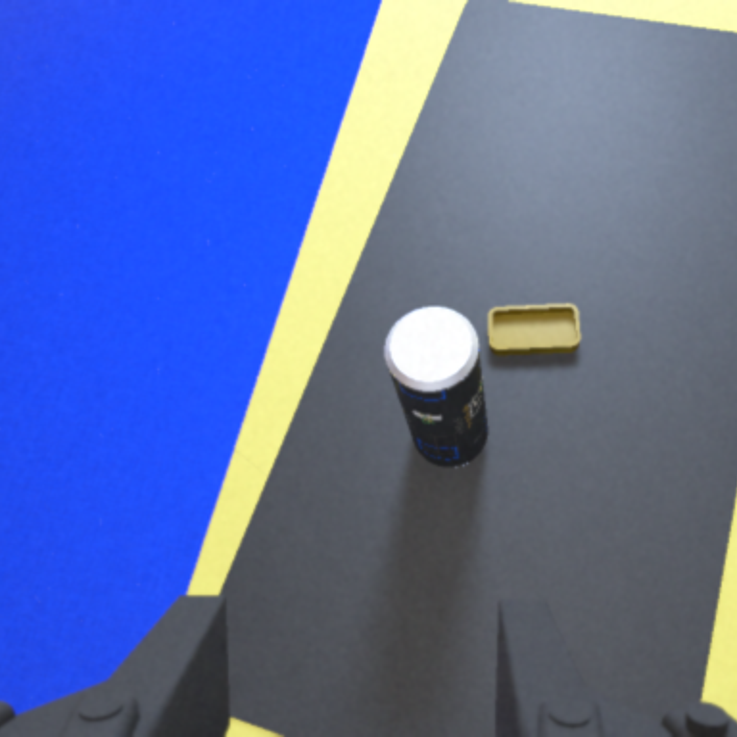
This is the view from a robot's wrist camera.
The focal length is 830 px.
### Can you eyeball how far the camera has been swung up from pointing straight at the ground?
28 deg

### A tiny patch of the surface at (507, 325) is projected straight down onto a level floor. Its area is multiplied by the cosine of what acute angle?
2 deg

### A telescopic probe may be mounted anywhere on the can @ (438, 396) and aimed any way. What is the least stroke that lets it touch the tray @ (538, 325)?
42 millimetres

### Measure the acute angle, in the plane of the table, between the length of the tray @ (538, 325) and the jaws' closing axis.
0 deg

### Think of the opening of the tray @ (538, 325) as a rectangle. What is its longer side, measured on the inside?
60 millimetres

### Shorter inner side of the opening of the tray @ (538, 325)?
30 millimetres

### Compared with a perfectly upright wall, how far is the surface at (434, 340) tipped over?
90 deg

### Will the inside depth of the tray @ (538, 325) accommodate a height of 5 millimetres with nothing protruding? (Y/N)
Y

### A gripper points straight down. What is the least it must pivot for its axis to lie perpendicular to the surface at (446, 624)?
0 deg

